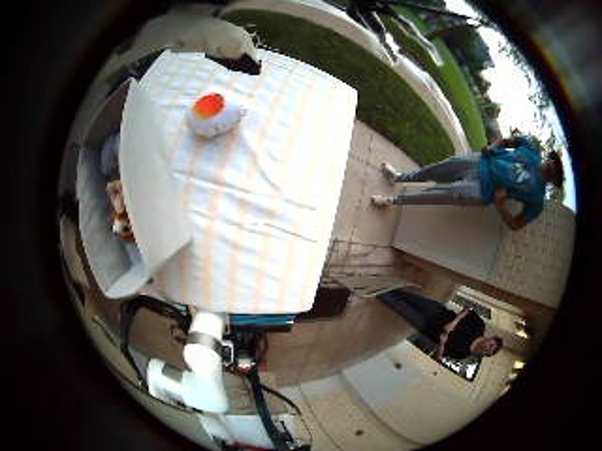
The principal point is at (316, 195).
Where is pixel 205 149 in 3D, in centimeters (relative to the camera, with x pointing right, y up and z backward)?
(-22.7, 12.4, -24.0)

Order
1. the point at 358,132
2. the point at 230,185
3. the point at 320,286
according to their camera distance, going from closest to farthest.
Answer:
1. the point at 230,185
2. the point at 320,286
3. the point at 358,132

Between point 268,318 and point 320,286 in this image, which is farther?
point 320,286

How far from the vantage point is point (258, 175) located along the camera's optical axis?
0.291 metres

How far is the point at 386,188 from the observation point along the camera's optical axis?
1.467 meters

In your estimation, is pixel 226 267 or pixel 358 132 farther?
pixel 358 132

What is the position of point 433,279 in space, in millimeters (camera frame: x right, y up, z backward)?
(2710, -1599, -2332)

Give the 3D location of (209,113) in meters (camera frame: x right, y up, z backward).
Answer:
(-0.185, 0.169, -0.185)

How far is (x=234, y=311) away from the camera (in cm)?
28.7

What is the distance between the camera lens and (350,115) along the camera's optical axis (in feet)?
1.203

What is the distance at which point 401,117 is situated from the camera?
56.04 inches

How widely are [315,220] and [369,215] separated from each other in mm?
1195

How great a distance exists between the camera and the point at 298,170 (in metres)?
0.323

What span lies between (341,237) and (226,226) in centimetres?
113.0

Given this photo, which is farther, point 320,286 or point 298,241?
point 320,286

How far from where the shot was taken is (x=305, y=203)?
338mm

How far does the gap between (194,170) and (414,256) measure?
6.371ft

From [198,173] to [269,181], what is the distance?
0.516ft

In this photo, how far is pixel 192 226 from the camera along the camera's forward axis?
0.797 ft

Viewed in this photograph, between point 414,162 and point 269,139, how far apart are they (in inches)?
83.38

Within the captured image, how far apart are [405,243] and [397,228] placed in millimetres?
211

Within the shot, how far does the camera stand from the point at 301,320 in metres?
0.680

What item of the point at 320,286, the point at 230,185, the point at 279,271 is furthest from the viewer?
the point at 320,286
